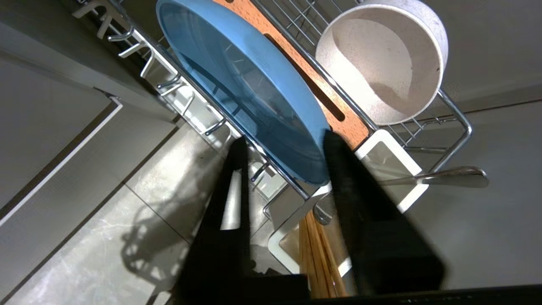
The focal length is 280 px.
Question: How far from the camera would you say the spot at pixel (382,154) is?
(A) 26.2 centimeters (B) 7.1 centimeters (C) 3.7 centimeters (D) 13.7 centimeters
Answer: A

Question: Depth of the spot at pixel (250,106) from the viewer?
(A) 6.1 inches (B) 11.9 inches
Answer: B

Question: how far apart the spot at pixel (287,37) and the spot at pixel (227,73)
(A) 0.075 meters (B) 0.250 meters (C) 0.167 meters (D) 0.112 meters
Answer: A

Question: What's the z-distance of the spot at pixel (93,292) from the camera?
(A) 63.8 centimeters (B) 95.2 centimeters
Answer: A

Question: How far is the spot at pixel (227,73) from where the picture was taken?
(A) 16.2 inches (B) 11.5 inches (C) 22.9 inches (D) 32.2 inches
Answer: B

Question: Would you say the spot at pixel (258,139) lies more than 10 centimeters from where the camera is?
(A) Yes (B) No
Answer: A

